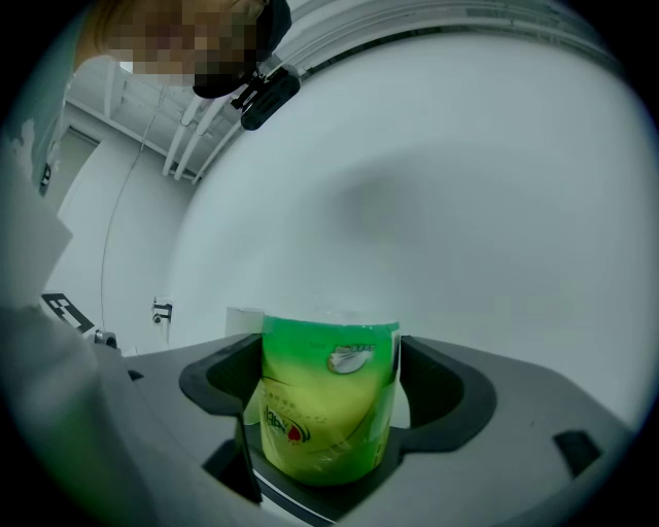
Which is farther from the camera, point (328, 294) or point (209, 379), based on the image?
point (328, 294)

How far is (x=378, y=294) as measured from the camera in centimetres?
12.9

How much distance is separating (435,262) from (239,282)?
0.919ft

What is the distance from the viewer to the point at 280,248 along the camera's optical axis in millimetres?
212

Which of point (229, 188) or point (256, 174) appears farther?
point (229, 188)

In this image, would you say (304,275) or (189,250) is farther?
(189,250)

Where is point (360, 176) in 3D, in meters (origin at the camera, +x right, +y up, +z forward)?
(0.039, 0.099, 0.172)

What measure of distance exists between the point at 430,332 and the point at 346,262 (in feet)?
0.318

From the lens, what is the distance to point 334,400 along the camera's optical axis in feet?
0.167

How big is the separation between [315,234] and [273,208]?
0.114 metres

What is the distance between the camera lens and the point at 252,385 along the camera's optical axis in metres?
0.061

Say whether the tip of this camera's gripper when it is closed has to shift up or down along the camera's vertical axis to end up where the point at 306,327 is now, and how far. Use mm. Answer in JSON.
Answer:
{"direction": "up", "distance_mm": 24}

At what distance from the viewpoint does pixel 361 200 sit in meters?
0.163

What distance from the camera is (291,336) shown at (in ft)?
0.205

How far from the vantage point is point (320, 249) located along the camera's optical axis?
6.90 inches

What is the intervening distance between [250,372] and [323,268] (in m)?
0.120

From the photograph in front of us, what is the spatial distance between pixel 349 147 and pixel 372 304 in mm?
211

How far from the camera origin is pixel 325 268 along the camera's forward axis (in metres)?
0.165

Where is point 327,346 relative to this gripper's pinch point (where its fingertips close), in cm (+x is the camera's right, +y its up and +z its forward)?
(0.7, 1.8, -4.9)

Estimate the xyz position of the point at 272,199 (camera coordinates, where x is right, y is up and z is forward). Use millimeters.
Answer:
(-99, 107, 258)

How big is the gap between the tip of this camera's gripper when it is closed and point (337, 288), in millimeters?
54

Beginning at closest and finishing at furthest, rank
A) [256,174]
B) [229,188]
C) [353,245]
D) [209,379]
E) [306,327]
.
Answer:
[209,379] < [306,327] < [353,245] < [256,174] < [229,188]

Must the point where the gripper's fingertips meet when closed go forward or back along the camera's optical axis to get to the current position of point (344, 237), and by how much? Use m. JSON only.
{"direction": "forward", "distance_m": 0.056}

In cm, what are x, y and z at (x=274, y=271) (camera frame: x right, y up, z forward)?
(-7.4, -1.7, 20.8)

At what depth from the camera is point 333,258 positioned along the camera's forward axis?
16.3cm

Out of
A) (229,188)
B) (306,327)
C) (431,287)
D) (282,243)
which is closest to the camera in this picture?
(306,327)

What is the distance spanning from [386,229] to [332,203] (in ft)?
0.255
